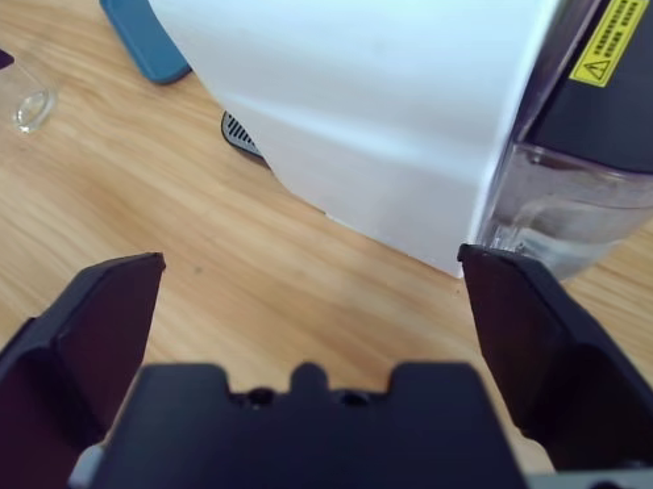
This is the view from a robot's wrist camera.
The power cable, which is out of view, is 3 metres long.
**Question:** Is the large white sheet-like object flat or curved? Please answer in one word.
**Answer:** Curved

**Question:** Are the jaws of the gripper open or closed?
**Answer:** They are open.

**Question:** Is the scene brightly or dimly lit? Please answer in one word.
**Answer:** Brightly

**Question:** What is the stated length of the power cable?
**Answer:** The power cable is stated to be 3 metres long.

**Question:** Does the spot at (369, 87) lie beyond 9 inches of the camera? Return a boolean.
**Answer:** False

